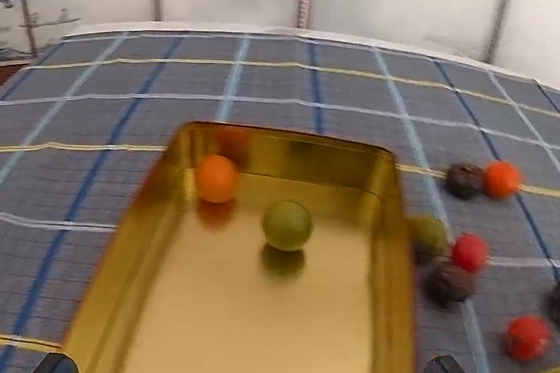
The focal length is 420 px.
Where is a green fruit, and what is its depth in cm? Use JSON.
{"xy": [286, 222], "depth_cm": 28.0}
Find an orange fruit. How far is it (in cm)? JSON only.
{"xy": [213, 176], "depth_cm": 31.8}
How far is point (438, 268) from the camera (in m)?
0.27
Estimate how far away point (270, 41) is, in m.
0.60
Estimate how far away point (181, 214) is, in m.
0.33
